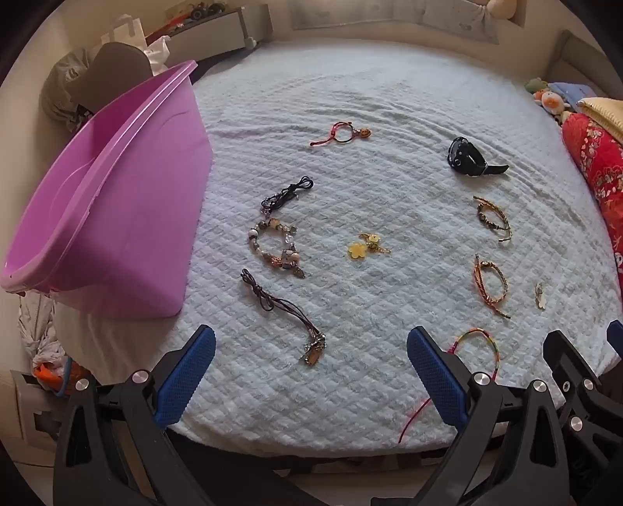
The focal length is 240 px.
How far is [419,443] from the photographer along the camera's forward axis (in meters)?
0.169

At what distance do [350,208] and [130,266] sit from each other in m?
0.250

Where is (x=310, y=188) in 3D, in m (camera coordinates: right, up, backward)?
(-0.002, 0.098, -0.314)

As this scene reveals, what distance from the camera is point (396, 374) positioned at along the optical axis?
20.0cm

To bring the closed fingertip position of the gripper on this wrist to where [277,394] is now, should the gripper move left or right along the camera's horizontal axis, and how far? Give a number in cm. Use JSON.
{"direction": "left", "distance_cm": 3.2}

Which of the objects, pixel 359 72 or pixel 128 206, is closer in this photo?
pixel 128 206

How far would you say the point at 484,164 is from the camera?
0.293m

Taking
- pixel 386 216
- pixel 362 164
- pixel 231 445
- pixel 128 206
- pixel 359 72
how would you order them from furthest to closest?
pixel 359 72, pixel 362 164, pixel 386 216, pixel 231 445, pixel 128 206

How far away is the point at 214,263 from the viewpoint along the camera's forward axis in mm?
274

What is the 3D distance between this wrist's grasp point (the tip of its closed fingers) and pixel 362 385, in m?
0.117

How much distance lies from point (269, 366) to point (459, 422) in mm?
191

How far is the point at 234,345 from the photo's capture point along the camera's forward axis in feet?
0.743

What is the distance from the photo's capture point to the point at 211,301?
250 millimetres

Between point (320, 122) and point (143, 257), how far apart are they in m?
0.376

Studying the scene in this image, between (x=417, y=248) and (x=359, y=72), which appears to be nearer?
(x=417, y=248)

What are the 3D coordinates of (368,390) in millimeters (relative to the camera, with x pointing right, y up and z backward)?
(53, -122, -196)

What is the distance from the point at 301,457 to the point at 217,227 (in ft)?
0.980

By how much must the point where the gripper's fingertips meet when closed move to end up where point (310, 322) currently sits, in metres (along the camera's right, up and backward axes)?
(-0.001, -0.026, -0.101)

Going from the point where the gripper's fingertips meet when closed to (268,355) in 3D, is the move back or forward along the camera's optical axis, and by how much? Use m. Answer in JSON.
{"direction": "forward", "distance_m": 0.089}

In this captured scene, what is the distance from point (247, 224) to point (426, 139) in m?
0.337

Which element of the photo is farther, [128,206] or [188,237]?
[188,237]

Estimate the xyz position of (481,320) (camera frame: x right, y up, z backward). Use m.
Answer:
(0.187, -0.066, -0.210)

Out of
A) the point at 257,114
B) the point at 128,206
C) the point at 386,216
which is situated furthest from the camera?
the point at 257,114

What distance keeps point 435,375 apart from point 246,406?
0.623 feet

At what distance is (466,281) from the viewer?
232 millimetres

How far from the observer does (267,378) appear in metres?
0.209

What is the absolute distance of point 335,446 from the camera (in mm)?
180
